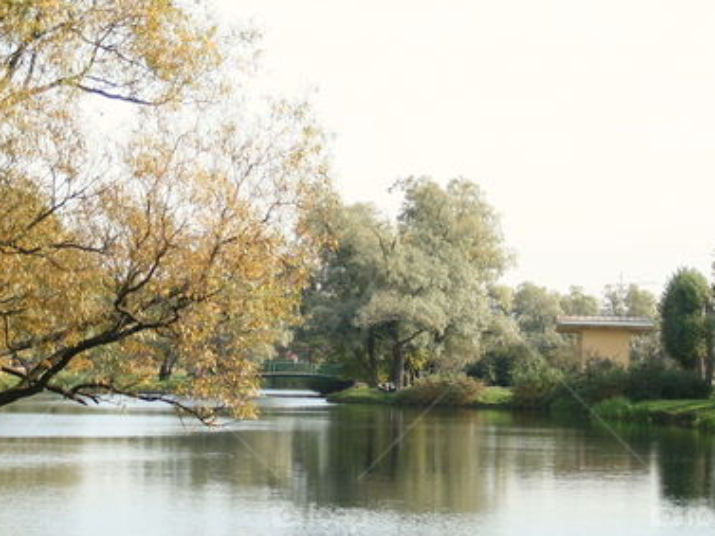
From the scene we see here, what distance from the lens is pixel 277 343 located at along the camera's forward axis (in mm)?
23263

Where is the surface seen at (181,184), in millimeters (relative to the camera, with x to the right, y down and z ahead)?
(-2609, -1233, 22553)

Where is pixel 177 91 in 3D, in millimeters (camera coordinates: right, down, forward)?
(-2758, -2696, 23275)

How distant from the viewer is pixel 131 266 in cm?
2248

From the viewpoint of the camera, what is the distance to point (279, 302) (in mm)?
22586

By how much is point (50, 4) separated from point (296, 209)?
4.74m

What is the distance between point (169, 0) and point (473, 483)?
2267cm

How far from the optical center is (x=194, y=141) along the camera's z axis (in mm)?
22851

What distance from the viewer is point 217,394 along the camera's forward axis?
22.7 metres

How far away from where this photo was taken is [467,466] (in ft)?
159

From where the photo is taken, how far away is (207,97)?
23535 mm

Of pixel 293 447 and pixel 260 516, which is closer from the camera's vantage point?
pixel 260 516

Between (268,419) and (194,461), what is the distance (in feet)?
87.3

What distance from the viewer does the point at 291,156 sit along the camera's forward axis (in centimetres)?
2297

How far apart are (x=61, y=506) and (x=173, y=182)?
1413 cm

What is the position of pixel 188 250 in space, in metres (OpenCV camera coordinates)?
(-2.47, -0.25, 22.35)

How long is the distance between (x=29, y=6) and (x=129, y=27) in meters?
1.67

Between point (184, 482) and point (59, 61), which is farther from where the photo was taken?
point (184, 482)

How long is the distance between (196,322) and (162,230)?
4.79ft

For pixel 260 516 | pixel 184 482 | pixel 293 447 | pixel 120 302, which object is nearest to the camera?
pixel 120 302

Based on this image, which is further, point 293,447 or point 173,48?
point 293,447

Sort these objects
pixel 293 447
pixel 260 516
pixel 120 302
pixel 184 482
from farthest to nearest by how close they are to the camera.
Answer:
pixel 293 447 > pixel 184 482 > pixel 260 516 > pixel 120 302

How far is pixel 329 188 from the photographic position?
77.0ft
